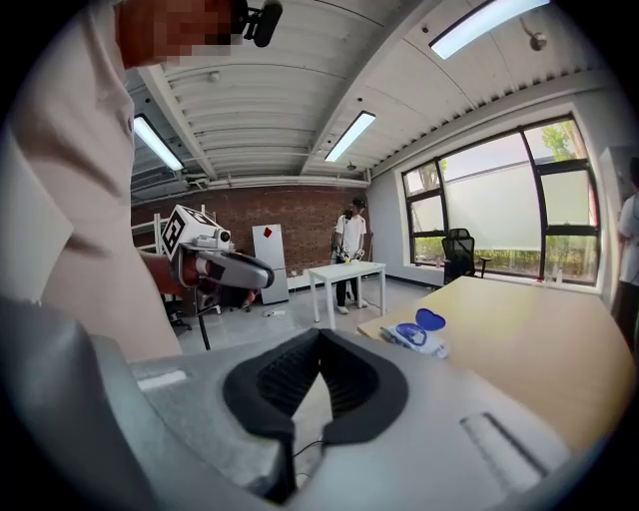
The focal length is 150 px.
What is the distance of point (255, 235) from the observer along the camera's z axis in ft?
9.073

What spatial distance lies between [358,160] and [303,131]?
5.817ft

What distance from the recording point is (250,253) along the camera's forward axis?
3.368 metres

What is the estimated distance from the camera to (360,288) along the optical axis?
7.933ft

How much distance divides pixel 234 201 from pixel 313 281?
9.087 ft

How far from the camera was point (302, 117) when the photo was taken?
1.792m

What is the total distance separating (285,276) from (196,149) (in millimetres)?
2868

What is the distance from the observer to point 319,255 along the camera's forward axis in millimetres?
3976

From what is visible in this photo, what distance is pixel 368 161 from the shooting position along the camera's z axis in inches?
134.12

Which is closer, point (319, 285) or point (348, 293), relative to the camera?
point (348, 293)

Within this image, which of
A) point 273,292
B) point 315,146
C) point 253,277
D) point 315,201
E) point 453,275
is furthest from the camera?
point 315,201

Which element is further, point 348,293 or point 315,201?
point 315,201

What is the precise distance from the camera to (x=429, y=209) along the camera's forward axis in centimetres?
294.0

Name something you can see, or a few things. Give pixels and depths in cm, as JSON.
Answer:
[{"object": "pack", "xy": [420, 337], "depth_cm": 39.4}]

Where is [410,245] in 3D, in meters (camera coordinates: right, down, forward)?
(2.343, -0.216, 3.536)

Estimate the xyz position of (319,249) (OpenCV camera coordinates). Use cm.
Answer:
(-3.8, -11.6, 396.8)

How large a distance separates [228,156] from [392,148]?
3519 mm

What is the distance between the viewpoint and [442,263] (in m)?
2.750
